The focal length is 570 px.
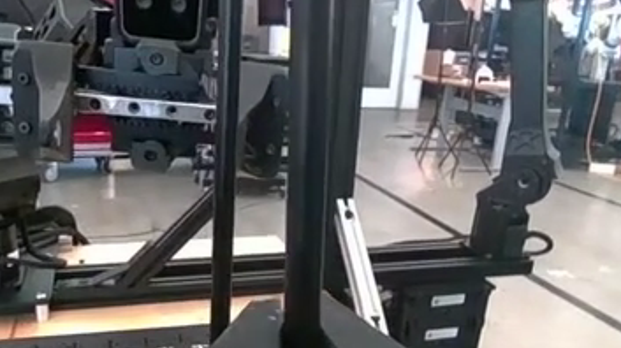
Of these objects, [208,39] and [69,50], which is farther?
[208,39]

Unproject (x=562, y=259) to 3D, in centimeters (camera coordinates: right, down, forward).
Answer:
(146.2, 50.9, 348.8)

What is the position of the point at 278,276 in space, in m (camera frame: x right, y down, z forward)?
(-0.037, 0.117, 0.640)

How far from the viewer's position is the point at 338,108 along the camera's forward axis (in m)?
0.601

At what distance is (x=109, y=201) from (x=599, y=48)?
14.702ft

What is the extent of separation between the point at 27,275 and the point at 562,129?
5904 millimetres

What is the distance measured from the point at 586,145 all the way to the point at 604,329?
3508 mm

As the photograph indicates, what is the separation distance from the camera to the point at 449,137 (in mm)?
5106

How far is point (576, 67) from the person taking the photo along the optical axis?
5578 millimetres

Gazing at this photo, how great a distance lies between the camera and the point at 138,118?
0.305 meters

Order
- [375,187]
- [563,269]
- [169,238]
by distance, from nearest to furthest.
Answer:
1. [169,238]
2. [563,269]
3. [375,187]

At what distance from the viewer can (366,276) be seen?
0.597 metres

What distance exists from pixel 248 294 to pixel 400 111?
4823 mm

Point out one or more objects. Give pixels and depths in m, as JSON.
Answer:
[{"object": "candle stick holder", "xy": [305, 166], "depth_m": 0.081}]

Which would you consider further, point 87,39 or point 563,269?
point 563,269

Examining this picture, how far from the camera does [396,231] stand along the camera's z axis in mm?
3373

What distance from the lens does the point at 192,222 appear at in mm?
584

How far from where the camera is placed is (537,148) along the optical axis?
714 millimetres
